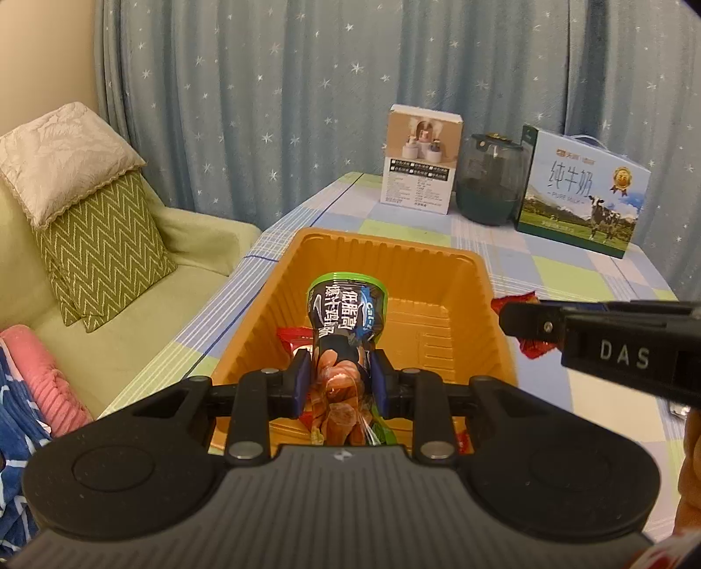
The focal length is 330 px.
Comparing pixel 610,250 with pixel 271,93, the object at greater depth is pixel 271,93.
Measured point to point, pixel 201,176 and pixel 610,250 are 1167 millimeters apart.
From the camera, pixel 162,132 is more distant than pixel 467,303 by 619 millimeters.
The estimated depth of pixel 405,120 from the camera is 518 millimeters.
